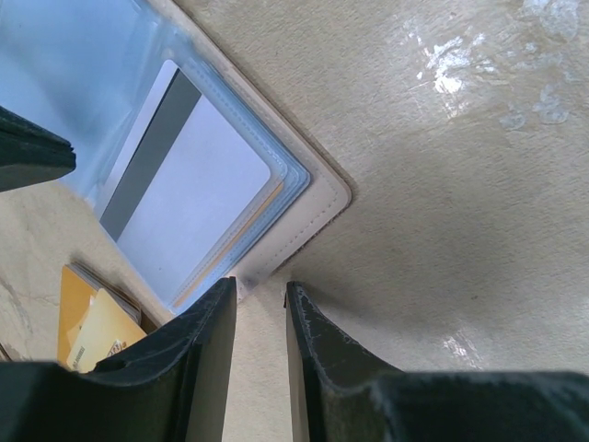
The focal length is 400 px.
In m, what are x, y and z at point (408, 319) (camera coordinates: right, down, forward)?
(0.038, 0.033, 0.134)

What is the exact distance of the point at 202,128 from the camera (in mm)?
140

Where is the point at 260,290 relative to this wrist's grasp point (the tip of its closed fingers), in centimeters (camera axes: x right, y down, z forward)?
(-0.1, 0.3, 1.2)

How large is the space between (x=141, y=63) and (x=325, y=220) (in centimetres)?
9.1

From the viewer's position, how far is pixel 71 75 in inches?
6.30

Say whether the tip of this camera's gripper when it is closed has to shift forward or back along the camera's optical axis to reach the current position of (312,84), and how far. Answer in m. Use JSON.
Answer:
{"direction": "back", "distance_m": 0.025}

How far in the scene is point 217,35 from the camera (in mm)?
131

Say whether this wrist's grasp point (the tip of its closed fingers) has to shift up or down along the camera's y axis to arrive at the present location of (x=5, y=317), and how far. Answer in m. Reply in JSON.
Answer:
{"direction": "down", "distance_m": 0.046}

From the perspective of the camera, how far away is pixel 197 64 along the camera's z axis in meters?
0.136

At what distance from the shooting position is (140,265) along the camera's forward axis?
174 mm

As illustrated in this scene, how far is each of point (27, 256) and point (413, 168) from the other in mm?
238

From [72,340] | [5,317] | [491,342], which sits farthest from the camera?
[5,317]

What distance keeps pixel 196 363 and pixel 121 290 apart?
14.9cm

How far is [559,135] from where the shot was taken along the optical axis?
0.099 m

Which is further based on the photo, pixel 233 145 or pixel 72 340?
pixel 72 340

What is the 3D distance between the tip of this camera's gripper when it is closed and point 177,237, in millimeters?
42

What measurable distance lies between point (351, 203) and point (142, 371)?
84 millimetres

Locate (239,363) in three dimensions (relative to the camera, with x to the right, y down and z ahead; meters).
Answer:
(-0.025, 0.065, 0.180)

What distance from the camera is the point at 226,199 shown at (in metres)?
0.144

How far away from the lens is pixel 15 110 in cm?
17.8

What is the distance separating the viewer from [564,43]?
93 mm

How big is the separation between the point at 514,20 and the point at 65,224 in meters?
0.214

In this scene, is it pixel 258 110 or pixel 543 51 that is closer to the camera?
pixel 543 51

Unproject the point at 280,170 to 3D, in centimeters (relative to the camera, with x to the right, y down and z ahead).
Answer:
(-0.5, -1.7, 13.1)

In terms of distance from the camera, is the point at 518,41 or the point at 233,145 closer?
the point at 518,41

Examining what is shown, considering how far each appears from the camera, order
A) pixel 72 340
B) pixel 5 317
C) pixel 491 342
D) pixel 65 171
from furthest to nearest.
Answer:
pixel 5 317 > pixel 72 340 > pixel 65 171 > pixel 491 342

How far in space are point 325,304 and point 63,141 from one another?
0.118 m
